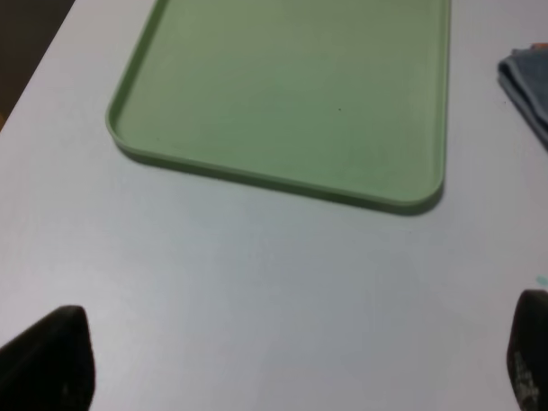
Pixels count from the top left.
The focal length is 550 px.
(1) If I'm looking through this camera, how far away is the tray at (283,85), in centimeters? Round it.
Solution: 47
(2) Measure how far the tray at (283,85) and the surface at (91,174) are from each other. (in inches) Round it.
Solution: 7
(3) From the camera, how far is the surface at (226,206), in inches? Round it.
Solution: 16
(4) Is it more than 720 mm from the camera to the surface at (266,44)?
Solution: no
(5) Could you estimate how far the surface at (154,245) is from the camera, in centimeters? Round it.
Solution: 38
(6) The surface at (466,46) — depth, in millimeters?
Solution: 511
